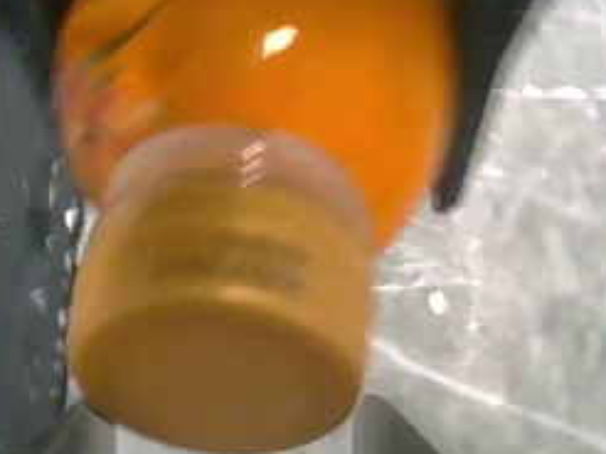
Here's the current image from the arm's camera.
Rejecting the object shown higher in the frame, which of the bottle at (254, 57) or the cap at (222, 299) would be chosen?
[A] the bottle
[B] the cap
-> B
Counting pixel rows from the top of the image, which of the bottle at (254, 57) or the cap at (222, 299) has the higher row index?
[A] the bottle
[B] the cap
-> B
